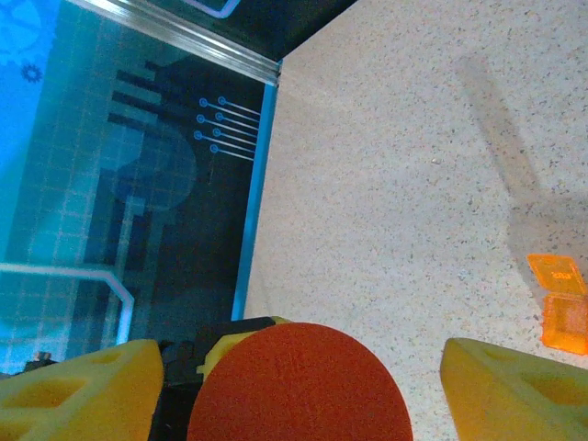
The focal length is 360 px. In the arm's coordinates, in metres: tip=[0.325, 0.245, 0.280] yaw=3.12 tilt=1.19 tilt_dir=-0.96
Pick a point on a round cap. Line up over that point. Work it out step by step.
Round cap: pixel (299, 386)
Going straight down, the gripper lands at: (300, 357)
Error right in the picture ~ 0.007 m
Error up in the picture ~ -0.006 m
Picture right, in the arm's axes = (cos(yaw), sin(yaw)) = (cos(3.12), sin(3.12)) = (-1.000, 0.022)
Picture up, in the arm's axes = (-sin(yaw), cos(yaw)) = (-0.022, -1.000)
Move = error right * picture right + error up * picture up = 0.007 * (-1.000, 0.022) + (-0.006) * (-0.022, -1.000) = (-0.007, 0.006) m
Target = tip + move = (0.325, 0.245) + (-0.007, 0.006) = (0.318, 0.251) m
Distance to move = sqrt((-0.007)**2 + 0.006**2) = 0.009 m
Lined up to begin with (within 0.02 m)? 0.009 < 0.02, so yes
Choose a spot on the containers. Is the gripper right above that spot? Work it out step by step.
Containers: pixel (560, 311)
Going straight down, the gripper lands at: (300, 357)
Error right in the picture ~ -0.031 m, ignoring height (the point only appears right of the landing spot because of the viewpoint)
Error up in the picture ~ 0.034 m
Picture right, in the arm's axes = (cos(yaw), sin(yaw)) = (cos(3.12), sin(3.12)) = (-1.000, 0.022)
Picture up, in the arm's axes = (-sin(yaw), cos(yaw)) = (-0.022, -1.000)
Move = error right * picture right + error up * picture up = -0.031 * (-1.000, 0.022) + 0.034 * (-0.022, -1.000) = (0.030, -0.035) m
Target = tip + move = (0.325, 0.245) + (0.030, -0.035) = (0.355, 0.210) m
Distance to move = sqrt(0.030**2 + (-0.035)**2) = 0.046 m
Lined up (within 0.02 m)? 0.046 >= 0.02, so no
